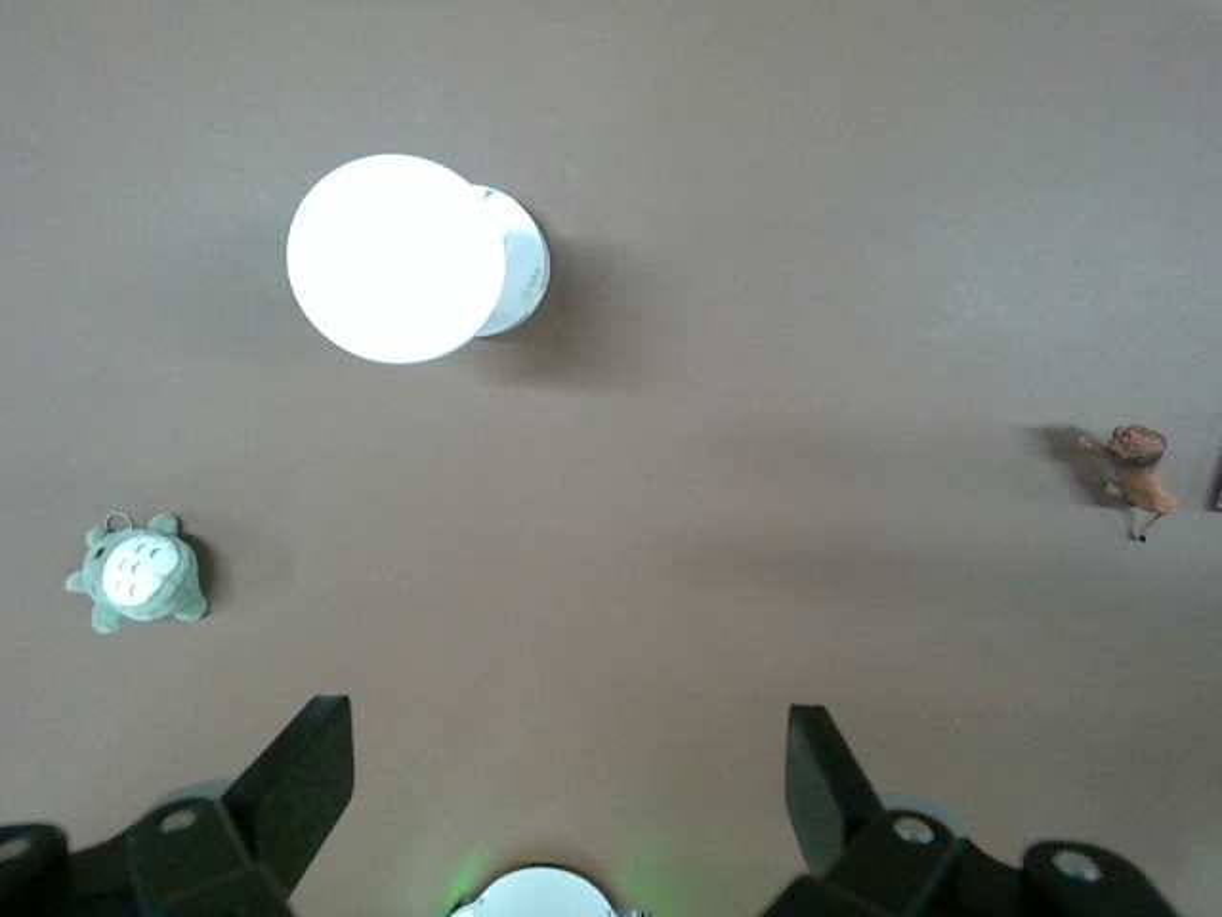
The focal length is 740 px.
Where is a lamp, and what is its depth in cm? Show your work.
Pixel: (413, 258)
Endpoints: (371, 359), (455, 175)
Apparent size = √((455 - 371)² + (359 - 175)²) = 202 px
Actual size ≈ 11.3 cm
Depth = focal length × actual size / apparent size = 740 × 11.3 / 202 = 41.4 cm
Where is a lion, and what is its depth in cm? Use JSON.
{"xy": [1135, 449], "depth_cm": 57.5}
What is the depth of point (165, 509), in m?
0.663
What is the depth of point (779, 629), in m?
0.673
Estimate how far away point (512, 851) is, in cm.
72.1
